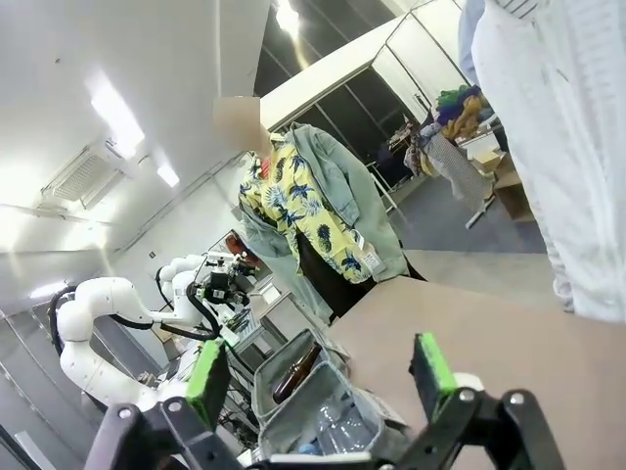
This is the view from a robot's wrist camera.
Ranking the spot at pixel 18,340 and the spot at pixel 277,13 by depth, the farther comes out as the spot at pixel 277,13.
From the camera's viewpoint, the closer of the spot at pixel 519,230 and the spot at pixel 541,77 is the spot at pixel 541,77.
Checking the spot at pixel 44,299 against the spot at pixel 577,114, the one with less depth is the spot at pixel 577,114.
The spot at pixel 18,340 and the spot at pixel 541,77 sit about 5.06 meters from each other.
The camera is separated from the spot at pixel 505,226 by 2.68 meters.
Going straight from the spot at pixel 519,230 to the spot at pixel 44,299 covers 5.70 meters.
